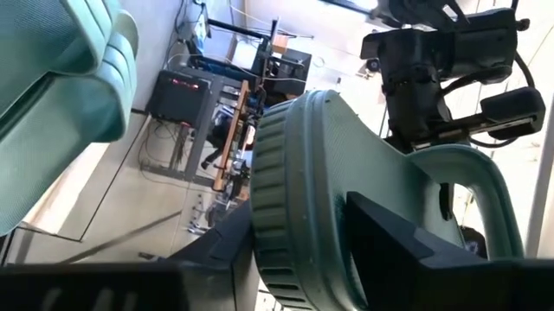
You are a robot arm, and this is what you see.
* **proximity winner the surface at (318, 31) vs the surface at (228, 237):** The surface at (228, 237).
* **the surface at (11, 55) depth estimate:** 200 millimeters.
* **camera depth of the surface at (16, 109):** 214 millimeters.
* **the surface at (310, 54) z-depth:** 3370 millimeters.
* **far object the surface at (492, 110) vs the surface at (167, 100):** The surface at (167, 100).
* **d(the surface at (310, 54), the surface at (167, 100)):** 1724 millimeters.
